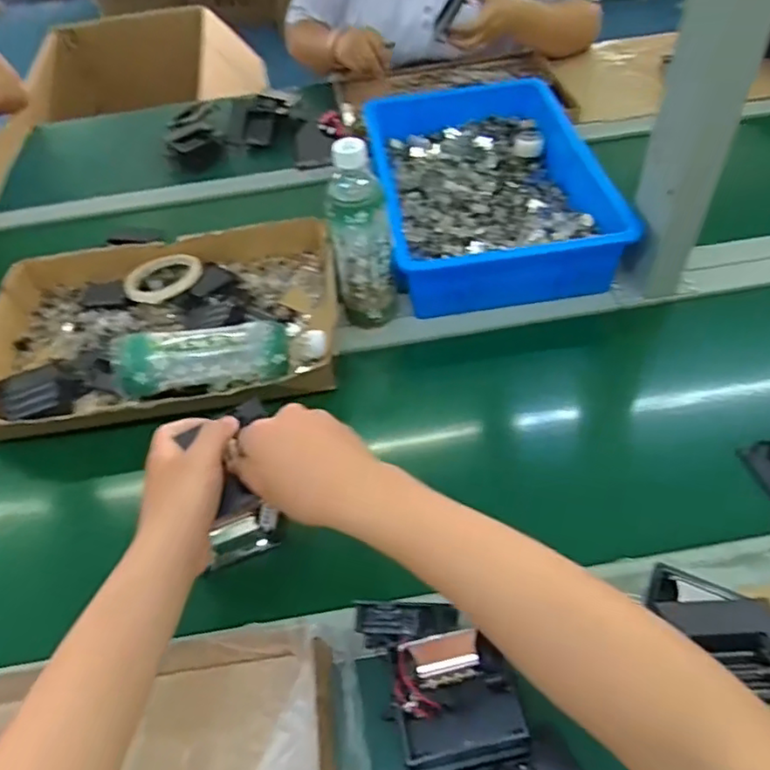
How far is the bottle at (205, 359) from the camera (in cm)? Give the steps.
Opposite edges: (111, 369), (326, 347)
Physical size ≈ 23.5 cm
Size in the image = sqrt((326 - 111)^2 + (369 - 347)^2) = 216 px
Focal length ≈ 620 px
Depth = focal length * physical size / size in the image = 620 * 23.5 / 216 = 67.5 cm
